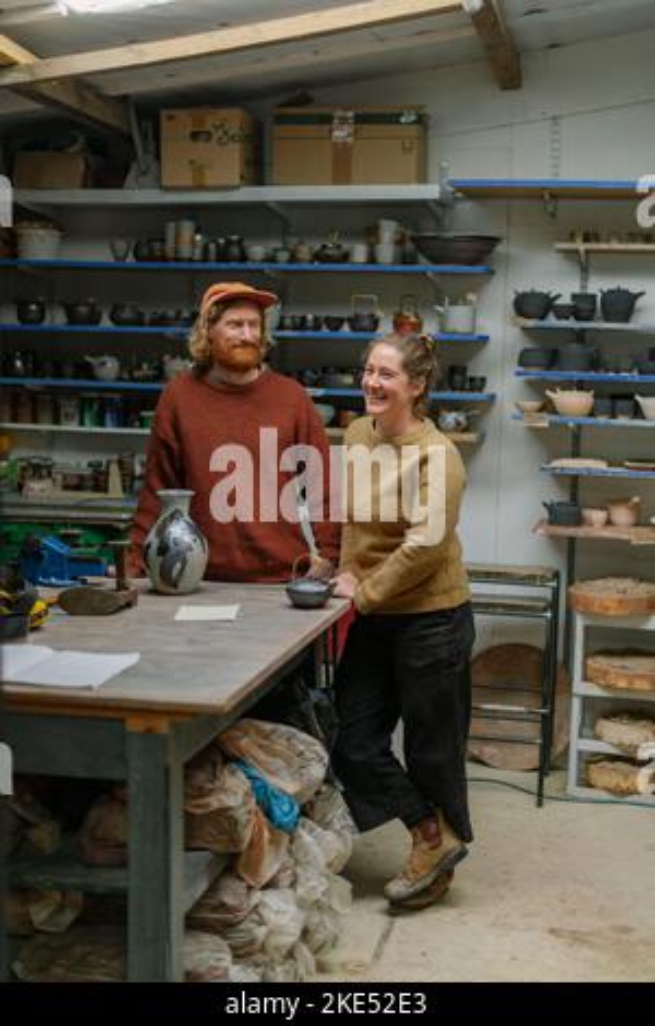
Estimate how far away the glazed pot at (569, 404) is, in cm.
505.1
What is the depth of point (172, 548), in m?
3.482
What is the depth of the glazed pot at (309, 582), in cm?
340.2
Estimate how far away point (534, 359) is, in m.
5.133
